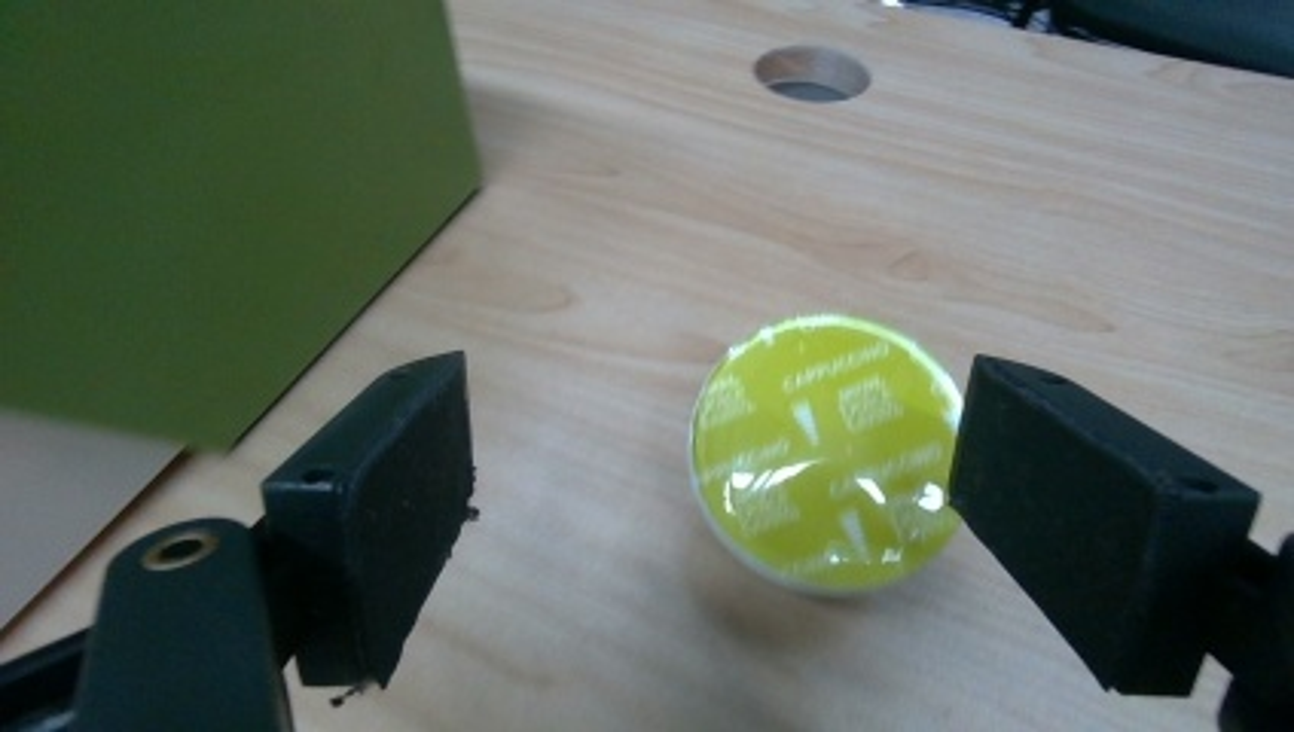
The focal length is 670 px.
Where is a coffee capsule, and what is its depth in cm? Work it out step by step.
Position in the image: (825, 452)
Endpoints: (822, 592), (829, 315)
Span in pixels = √((829 - 822)² + (592 - 315)²) = 277 px
Real span ≈ 5.4 cm
Depth = focal length · real span / span in pixels = 670 · 5.4 / 277 = 13.1 cm
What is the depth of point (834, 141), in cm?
25.1
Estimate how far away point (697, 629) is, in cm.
13.6
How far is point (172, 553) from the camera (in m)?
0.063
